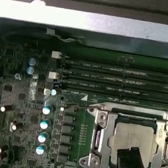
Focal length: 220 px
Estimate how far from the lens the cpu cover at 99,126 is.
The depth is 9.0 inches.
From the camera, how far is pixel 135,83?
8.7 inches.
What is the distance between the camera and pixel 3,156?
Maybe 9.4 inches.
What's the as-the-crow-flies distance from the cpu cover at 99,126 to pixel 98,100?
The distance is about 1.0 inches.
Along the viewing direction, how far away is pixel 76,50?
9.0 inches or so.
Distance from pixel 76,50 to pixel 96,43?
Looks like 0.9 inches.
